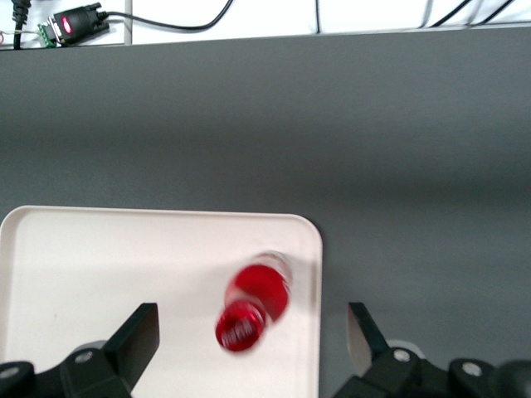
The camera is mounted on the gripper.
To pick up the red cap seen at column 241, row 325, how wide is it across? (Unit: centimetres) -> 2.6 centimeters
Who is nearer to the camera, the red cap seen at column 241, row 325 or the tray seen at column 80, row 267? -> The red cap
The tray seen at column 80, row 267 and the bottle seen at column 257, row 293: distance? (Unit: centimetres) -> 26.0 centimeters
